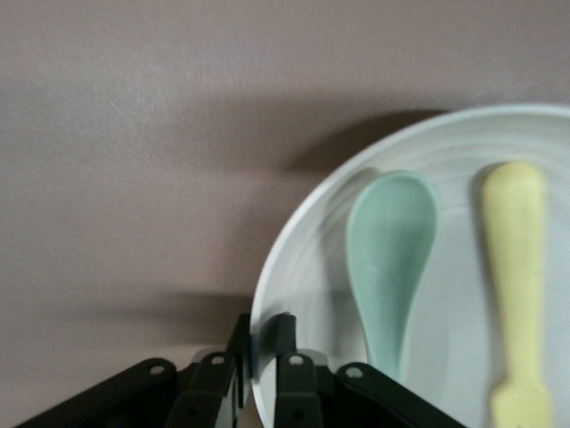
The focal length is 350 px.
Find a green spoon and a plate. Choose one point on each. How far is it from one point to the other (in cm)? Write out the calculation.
Green spoon: pixel (393, 218), depth ≈ 14.3 cm
Plate: pixel (451, 363), depth ≈ 17.1 cm
Offset in the image plane ≈ 8.1 cm
Depth offset = 17.1 - 14.3 = 2.8 cm
Distance = sqrt(offset in the image plane^2 + depth offset^2) = sqrt(8.1^2 + 2.8^2) = 8.6 cm
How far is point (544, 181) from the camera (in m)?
0.146
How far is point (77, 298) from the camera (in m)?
0.156
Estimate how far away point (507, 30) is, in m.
0.135
